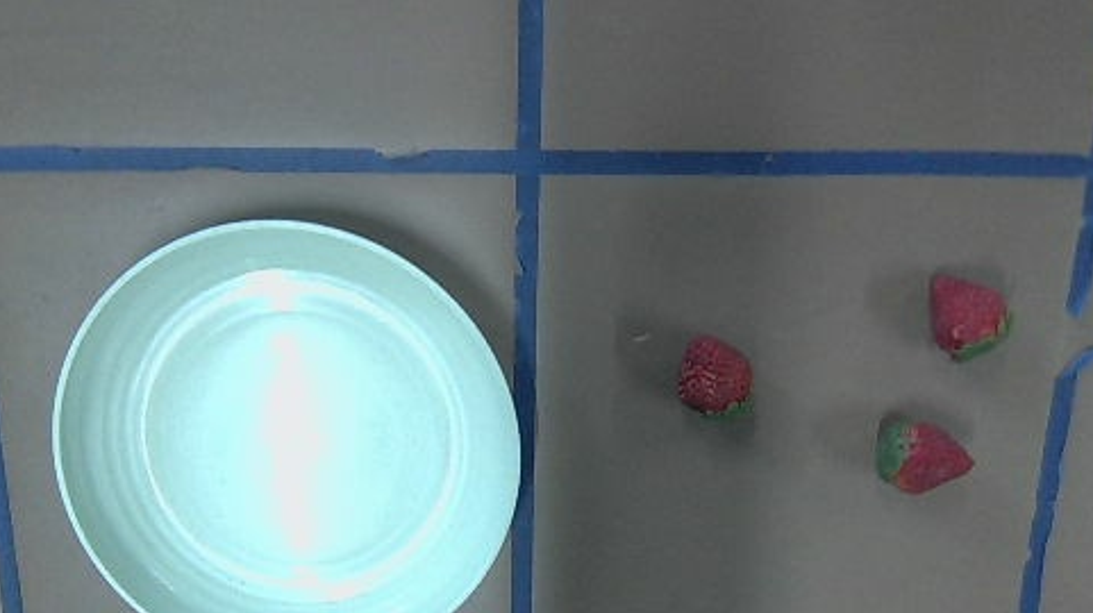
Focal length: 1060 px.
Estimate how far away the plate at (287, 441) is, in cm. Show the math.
Physical span ≈ 19.6 cm
Opposite edges: (53, 446), (519, 446)
Apparent span = 519 − 53 = 466 px
Distance from the camera = focal length × physical span ÷ apparent span = 1060 × 19.6 ÷ 466 = 44.6 cm
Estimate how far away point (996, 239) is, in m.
0.448
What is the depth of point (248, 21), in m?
0.423
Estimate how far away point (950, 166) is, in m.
0.440
